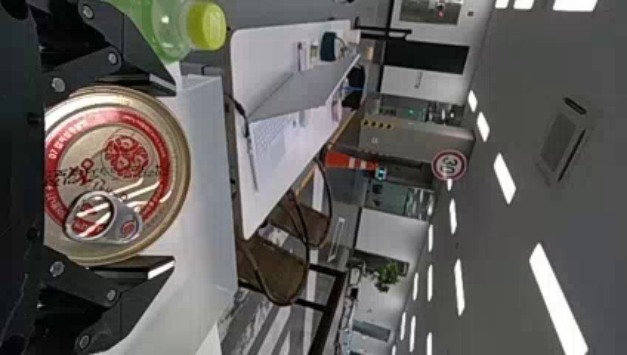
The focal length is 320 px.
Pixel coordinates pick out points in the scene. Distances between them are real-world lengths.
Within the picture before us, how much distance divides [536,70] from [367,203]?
8.892 metres

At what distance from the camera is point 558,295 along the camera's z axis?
2.856 meters

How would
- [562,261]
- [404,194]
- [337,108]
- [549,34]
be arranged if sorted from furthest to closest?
[404,194]
[549,34]
[562,261]
[337,108]

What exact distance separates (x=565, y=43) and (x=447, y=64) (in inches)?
244.34

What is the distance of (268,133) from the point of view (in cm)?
98.9

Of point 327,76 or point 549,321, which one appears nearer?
point 327,76

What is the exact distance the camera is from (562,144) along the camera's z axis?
3.330 metres

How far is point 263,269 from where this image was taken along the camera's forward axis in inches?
65.47

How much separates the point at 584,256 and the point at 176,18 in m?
3.459

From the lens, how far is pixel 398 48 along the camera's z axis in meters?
9.918

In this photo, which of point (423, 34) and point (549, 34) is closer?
point (549, 34)

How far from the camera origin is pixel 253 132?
0.890 meters

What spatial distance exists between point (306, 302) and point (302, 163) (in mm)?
1035

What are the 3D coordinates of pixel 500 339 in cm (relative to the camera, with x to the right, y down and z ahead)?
(232.6, 203.6, 395.0)

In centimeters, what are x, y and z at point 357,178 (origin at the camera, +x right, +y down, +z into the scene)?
(171.6, 7.4, 1273.5)

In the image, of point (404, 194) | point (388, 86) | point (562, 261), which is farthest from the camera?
point (404, 194)

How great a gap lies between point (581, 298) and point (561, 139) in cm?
165.9

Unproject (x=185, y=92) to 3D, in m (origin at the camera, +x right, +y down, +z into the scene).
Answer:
(-0.131, -0.086, 0.325)

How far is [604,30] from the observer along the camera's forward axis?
3.058m

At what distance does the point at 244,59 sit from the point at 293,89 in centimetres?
18.5

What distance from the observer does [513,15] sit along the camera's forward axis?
21.026 ft

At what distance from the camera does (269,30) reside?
0.890 meters

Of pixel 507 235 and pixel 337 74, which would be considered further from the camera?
pixel 507 235
